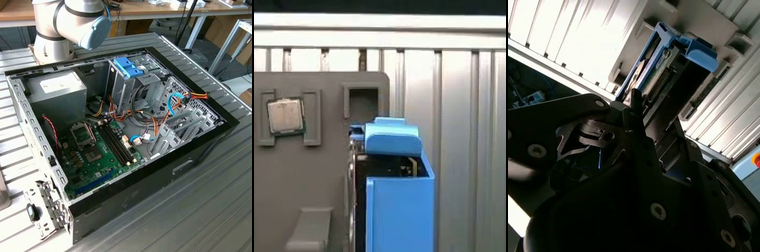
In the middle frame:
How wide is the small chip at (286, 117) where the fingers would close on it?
3.5 cm
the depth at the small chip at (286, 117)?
43.4 cm
